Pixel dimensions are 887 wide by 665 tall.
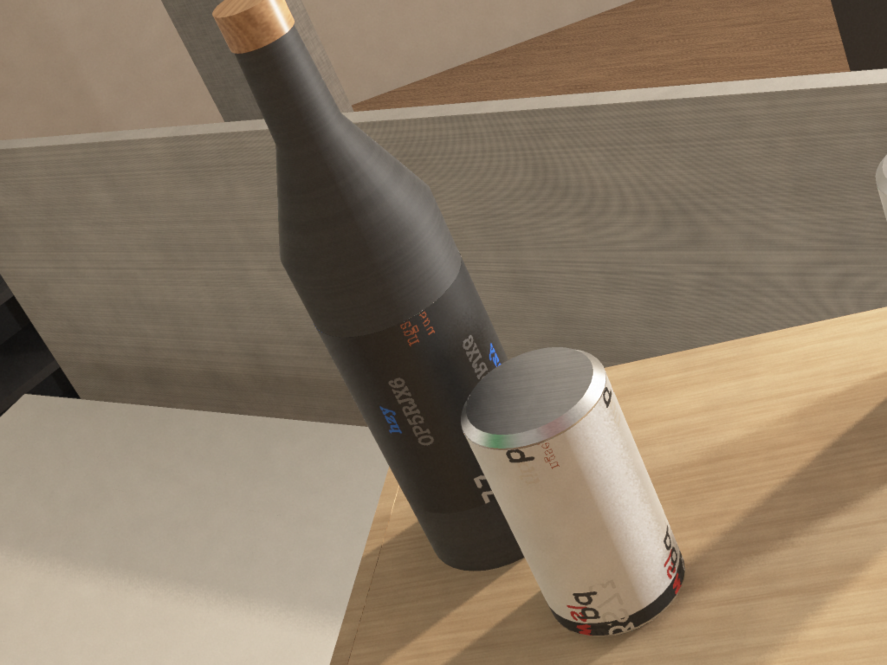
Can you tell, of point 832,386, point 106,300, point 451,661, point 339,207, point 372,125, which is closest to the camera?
point 339,207

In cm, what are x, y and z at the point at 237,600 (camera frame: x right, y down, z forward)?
(-19.0, 24.8, 141.1)

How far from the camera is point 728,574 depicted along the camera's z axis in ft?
2.269

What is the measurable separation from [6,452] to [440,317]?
126.0 cm

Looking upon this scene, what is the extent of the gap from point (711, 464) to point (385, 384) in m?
0.175

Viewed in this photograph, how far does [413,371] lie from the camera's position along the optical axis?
2.279 feet

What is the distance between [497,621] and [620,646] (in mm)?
70

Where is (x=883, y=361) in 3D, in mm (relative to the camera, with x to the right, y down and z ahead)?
(223, 15, 771)

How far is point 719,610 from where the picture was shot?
0.676m

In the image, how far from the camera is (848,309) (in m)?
1.215

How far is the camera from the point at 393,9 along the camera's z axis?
4.129 m

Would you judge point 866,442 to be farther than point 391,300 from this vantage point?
Yes

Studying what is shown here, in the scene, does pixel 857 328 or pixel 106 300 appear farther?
pixel 106 300

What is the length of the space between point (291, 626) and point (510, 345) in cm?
34.0

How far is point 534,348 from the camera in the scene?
1.454m

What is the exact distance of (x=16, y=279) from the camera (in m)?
1.904

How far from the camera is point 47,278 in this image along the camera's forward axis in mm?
1861
